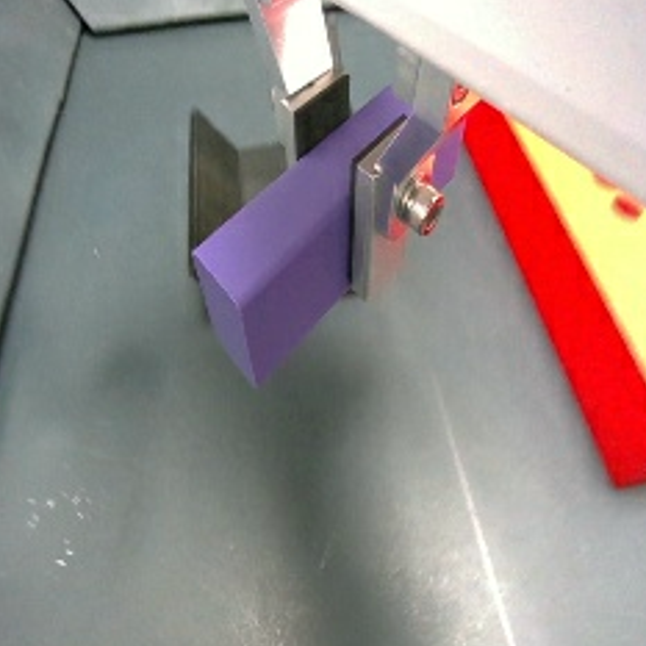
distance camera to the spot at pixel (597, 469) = 22.0 cm.
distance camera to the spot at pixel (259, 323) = 11.8 cm.
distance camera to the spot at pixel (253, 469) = 22.3 cm.
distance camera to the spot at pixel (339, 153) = 13.4 cm.
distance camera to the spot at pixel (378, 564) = 20.1 cm.
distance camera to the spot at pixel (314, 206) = 12.4 cm.
